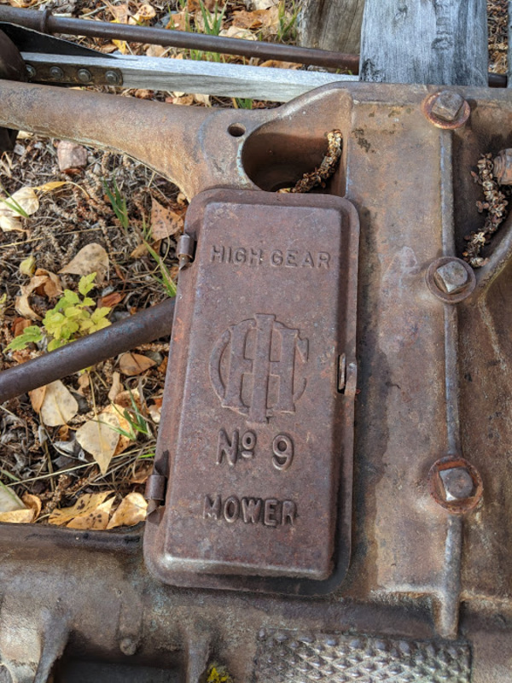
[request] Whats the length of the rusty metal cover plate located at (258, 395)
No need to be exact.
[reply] approximately 10 inches
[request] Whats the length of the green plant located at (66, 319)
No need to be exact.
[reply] approximately 4 inches
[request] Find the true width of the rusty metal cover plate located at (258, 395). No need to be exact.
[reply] approximately 4 inches
